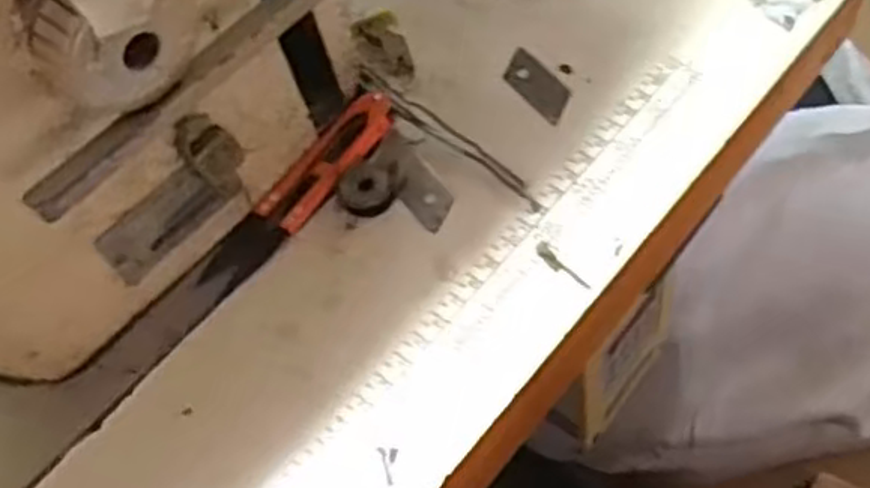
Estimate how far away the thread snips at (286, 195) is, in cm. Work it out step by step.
Endpoints: (386, 99), (214, 286)
Real size ≈ 9.9 cm
Size in the image = √((386 − 214)² + (286 − 99)²) = 254 px
Focal length ≈ 980 px
Depth = focal length × real size / size in the image = 980 × 9.9 / 254 = 38.2 cm
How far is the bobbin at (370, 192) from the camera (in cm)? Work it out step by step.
Endpoints: (337, 188), (397, 188)
Real size ≈ 2.3 cm
Size in the image = 397 − 337 = 60 px
Depth = focal length × real size / size in the image = 980 × 2.3 / 60 = 37.6 cm
